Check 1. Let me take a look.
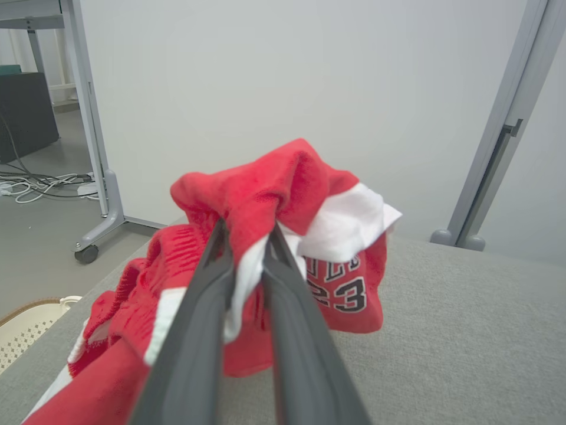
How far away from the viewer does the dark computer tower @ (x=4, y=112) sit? The range from the camera to the dark computer tower @ (x=4, y=112) is 56.9 inches.
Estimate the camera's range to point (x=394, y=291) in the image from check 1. As far as I can tell, point (x=394, y=291) in the image from check 1 is 12.6 inches from the camera.
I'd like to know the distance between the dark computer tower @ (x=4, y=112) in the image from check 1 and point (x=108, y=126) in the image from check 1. The actual distance between the dark computer tower @ (x=4, y=112) in the image from check 1 and point (x=108, y=126) in the image from check 1 is close to 49.5 inches.
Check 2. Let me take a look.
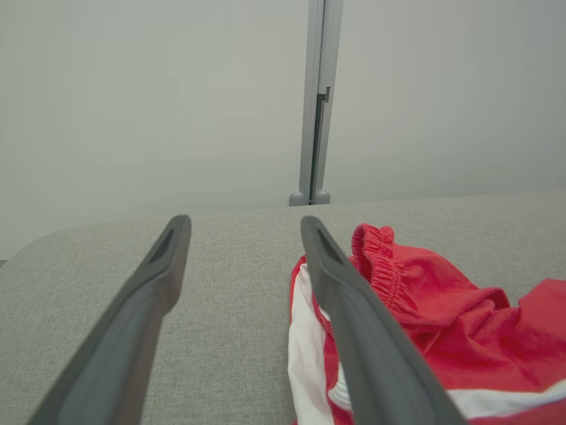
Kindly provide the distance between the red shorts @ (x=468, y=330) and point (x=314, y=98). distance from the red shorts @ (x=468, y=330) to point (x=314, y=98) is roughly 22.8 inches
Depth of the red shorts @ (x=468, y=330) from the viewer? The picture puts the red shorts @ (x=468, y=330) at a depth of 8.0 inches.
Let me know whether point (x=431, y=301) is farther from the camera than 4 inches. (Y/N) Y
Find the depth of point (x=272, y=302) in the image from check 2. Point (x=272, y=302) in the image from check 2 lies at roughly 11.3 inches from the camera.
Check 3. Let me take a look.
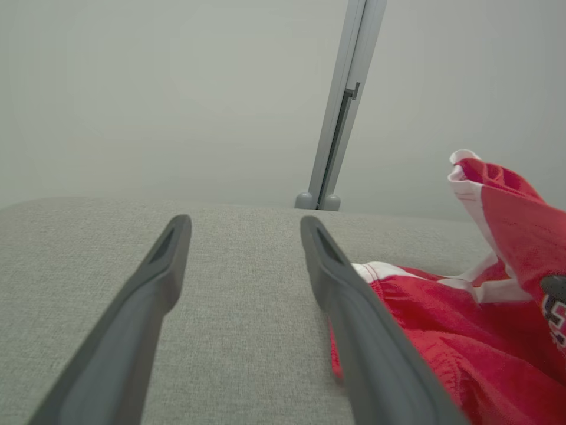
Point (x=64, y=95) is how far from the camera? The z-distance from the camera to point (x=64, y=95) is 22.1 inches.
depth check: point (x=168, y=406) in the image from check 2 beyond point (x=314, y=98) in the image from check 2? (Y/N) N
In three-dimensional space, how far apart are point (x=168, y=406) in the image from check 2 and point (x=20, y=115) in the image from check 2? A straight line from point (x=168, y=406) in the image from check 2 to point (x=20, y=115) in the image from check 2 would be 28.8 inches long.
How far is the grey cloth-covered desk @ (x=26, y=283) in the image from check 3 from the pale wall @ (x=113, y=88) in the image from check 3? The actual distance between the grey cloth-covered desk @ (x=26, y=283) in the image from check 3 and the pale wall @ (x=113, y=88) in the image from check 3 is close to 18.9 inches.
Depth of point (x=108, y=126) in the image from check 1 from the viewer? The distance between the lens and point (x=108, y=126) in the image from check 1 is 32.4 inches.
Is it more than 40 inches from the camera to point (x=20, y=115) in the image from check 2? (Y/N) N
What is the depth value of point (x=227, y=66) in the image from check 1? Along the camera's viewing axis, point (x=227, y=66) in the image from check 1 is 26.1 inches out.
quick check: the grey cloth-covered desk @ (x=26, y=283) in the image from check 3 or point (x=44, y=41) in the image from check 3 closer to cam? For the grey cloth-covered desk @ (x=26, y=283) in the image from check 3 versus point (x=44, y=41) in the image from check 3, closer to the camera is the grey cloth-covered desk @ (x=26, y=283) in the image from check 3.
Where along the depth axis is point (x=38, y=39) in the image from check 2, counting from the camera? The camera sees point (x=38, y=39) in the image from check 2 at a depth of 20.4 inches.
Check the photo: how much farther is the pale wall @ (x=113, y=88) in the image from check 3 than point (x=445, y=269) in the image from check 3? The pale wall @ (x=113, y=88) in the image from check 3 is farther from the camera than point (x=445, y=269) in the image from check 3 by 9.4 inches.
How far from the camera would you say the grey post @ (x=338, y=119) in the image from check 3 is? Looking through the camera, the grey post @ (x=338, y=119) in the image from check 3 is about 25.2 inches away.
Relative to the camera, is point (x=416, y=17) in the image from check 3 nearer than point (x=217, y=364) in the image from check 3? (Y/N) N
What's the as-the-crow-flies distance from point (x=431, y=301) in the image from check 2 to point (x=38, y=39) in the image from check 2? The actual distance between point (x=431, y=301) in the image from check 2 and point (x=38, y=39) in the image from check 2 is close to 31.1 inches.
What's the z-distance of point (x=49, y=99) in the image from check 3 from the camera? From the lens, point (x=49, y=99) in the image from check 3 is about 22.1 inches away.
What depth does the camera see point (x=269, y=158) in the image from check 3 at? The picture puts point (x=269, y=158) in the image from check 3 at a depth of 26.5 inches.
